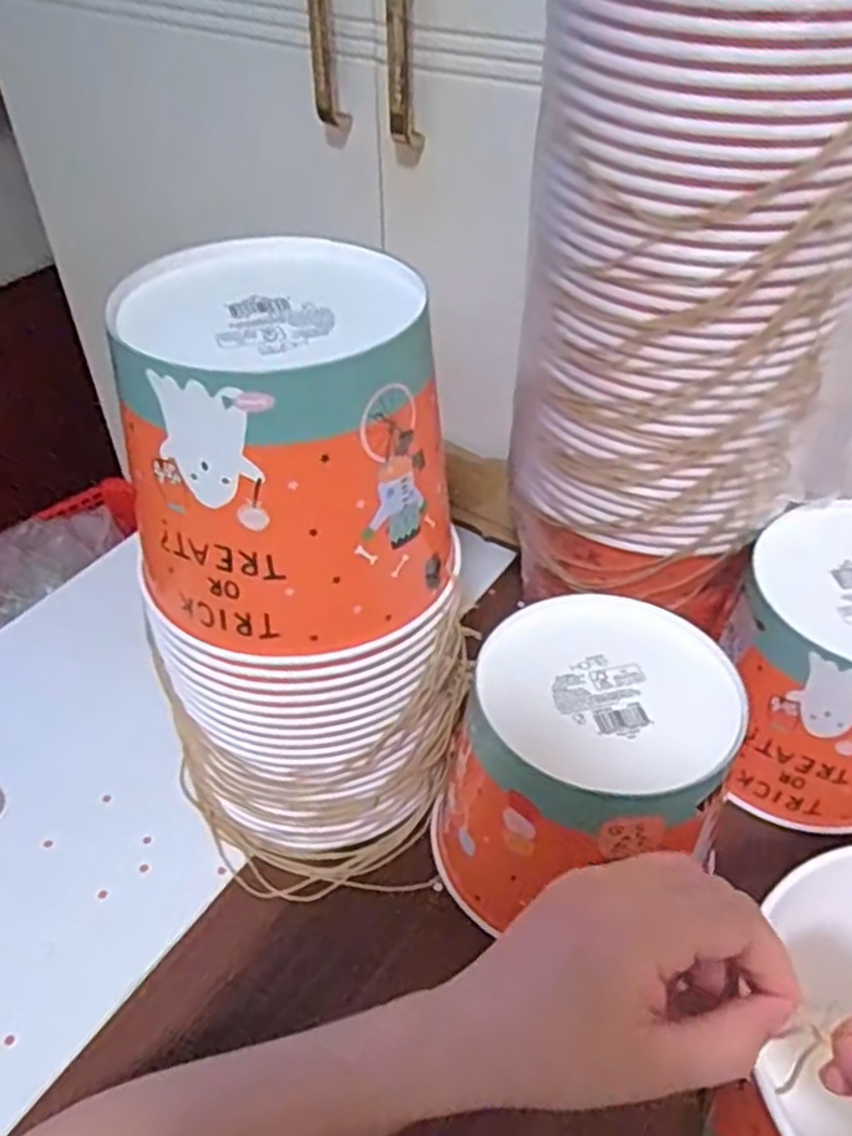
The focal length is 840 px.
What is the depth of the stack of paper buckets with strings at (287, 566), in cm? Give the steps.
Opposite edges: (257, 240), (341, 887)
Actual size ~ 33.2 cm
Apparent size = sqrt((341 - 257)**2 + (887 - 240)**2) = 652 px
Distance from the camera = focal length * actual size / apparent size = 840 * 33.2 / 652 = 42.8 cm
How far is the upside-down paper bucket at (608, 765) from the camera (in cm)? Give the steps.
Opposite edges: (512, 613), (510, 923)
Actual size ~ 16.8 cm
Apparent size = sqrt((512 - 510)**2 + (923 - 613)**2) = 310 px
Distance from the camera = focal length * actual size / apparent size = 840 * 16.8 / 310 = 45.5 cm
